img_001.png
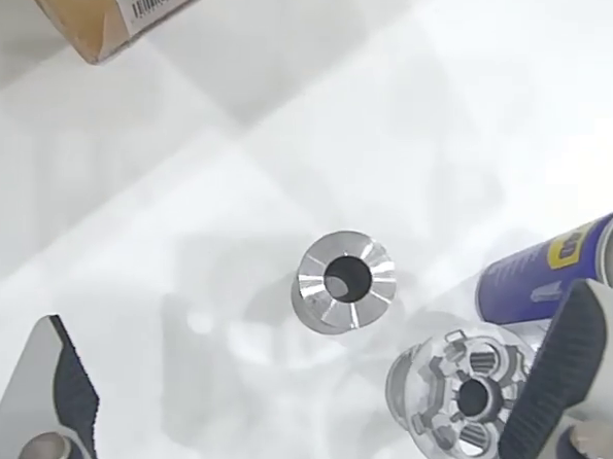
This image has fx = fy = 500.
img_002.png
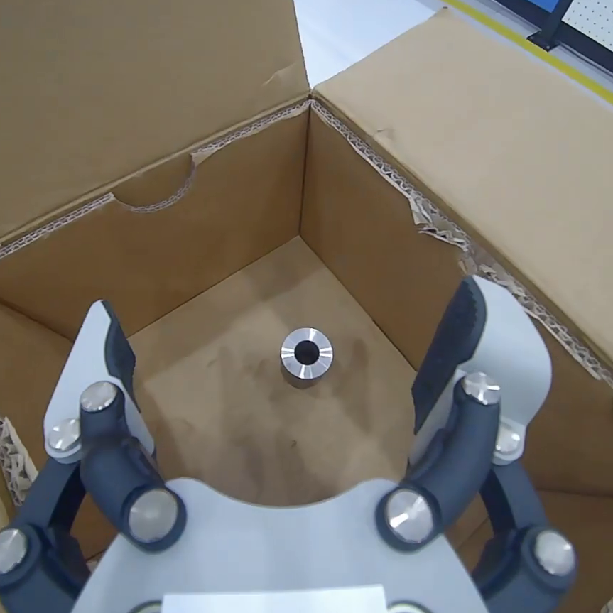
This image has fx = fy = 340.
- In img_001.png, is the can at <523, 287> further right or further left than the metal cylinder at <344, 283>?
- right
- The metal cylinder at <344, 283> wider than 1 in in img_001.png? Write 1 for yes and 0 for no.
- 1
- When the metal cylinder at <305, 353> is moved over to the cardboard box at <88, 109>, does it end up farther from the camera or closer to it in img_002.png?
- closer
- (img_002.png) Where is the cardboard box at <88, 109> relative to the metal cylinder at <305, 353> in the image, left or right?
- left
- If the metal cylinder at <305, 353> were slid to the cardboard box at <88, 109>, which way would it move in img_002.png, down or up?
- up
